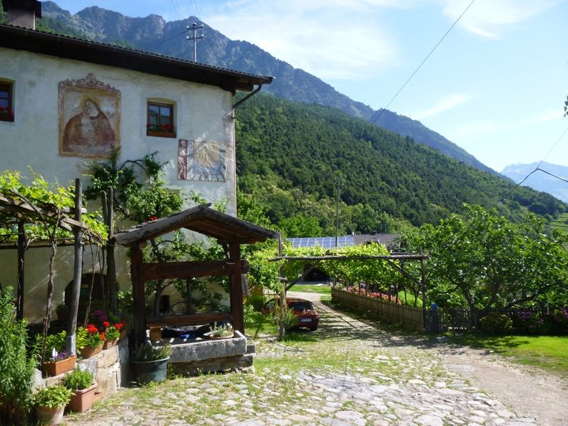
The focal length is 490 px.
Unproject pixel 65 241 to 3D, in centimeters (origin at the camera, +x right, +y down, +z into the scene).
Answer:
(-486, 62, 1084)

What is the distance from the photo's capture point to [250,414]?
6.32 meters

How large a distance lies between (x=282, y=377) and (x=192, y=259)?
530 centimetres

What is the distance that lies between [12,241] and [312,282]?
148ft

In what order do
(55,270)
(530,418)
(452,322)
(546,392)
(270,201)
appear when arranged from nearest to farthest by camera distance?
(530,418), (546,392), (55,270), (452,322), (270,201)

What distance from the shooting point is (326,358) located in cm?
1198

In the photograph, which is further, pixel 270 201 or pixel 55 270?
pixel 270 201

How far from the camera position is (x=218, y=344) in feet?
28.5

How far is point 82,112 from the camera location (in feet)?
40.3

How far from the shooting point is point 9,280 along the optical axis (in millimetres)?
11375

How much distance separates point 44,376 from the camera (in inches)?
232

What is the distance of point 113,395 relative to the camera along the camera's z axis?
6.88 metres

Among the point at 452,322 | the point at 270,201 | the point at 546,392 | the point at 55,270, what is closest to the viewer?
the point at 546,392

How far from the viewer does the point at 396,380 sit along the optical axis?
952cm

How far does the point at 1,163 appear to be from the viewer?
11.4 metres

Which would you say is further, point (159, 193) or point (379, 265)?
point (379, 265)

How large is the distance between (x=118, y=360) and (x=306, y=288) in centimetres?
3800

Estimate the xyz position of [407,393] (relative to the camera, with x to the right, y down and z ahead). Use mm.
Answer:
(2162, 3157, 8555)

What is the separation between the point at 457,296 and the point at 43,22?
72242 millimetres

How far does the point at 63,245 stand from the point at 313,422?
793 centimetres

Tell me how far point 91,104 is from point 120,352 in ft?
23.6

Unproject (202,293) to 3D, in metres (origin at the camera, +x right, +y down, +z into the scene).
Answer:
(-2.21, 2.17, 13.25)

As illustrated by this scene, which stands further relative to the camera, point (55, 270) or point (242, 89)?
point (242, 89)
